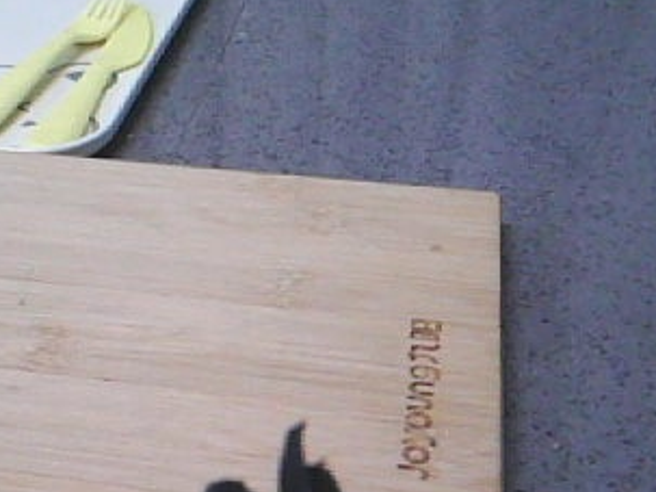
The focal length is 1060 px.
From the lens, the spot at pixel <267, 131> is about 485 millimeters away.
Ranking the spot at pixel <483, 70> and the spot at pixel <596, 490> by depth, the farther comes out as the spot at pixel <483, 70>.
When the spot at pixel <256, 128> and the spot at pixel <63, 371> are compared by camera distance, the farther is the spot at pixel <256, 128>.
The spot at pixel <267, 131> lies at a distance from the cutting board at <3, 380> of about 204 millimeters.
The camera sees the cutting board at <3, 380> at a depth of 318 millimeters.
